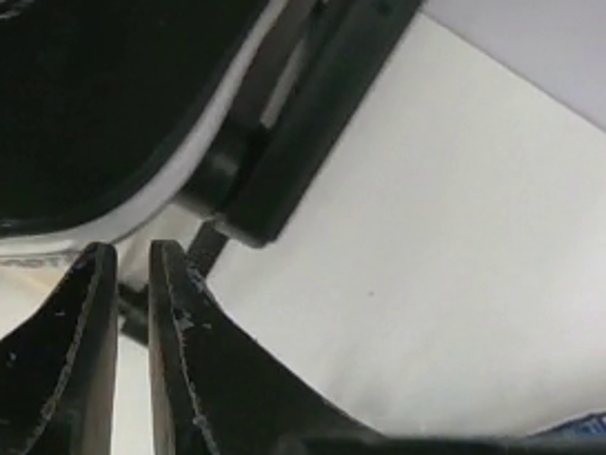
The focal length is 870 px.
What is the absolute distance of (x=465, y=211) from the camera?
0.462 m

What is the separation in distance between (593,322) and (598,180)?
76 millimetres

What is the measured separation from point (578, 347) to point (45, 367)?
406 millimetres

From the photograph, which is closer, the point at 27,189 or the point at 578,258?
the point at 27,189

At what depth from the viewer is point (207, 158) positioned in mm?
188

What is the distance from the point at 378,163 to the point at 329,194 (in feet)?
0.105

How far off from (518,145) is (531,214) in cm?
3.7

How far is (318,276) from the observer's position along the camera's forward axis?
43.1cm

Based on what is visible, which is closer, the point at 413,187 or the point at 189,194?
the point at 189,194

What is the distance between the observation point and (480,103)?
481 mm

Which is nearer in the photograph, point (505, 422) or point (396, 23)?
point (396, 23)

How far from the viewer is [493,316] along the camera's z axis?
0.451 m

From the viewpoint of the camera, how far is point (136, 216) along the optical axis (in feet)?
0.497

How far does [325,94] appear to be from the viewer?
0.596 feet

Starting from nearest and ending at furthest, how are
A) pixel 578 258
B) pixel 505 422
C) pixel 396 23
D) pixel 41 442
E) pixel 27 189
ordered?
pixel 41 442
pixel 27 189
pixel 396 23
pixel 505 422
pixel 578 258

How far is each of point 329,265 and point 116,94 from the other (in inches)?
11.91

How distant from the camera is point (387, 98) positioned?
0.467 metres

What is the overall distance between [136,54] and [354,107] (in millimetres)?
58

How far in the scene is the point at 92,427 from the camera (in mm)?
98

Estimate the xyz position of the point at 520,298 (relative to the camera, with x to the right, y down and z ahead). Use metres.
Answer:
(0.105, 0.034, 0.458)

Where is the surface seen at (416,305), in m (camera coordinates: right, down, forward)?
(0.053, 0.037, 0.441)

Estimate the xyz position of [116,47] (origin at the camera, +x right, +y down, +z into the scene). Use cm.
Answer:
(-3.0, -2.9, 13.5)

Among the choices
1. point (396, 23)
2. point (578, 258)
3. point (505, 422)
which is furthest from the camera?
point (578, 258)
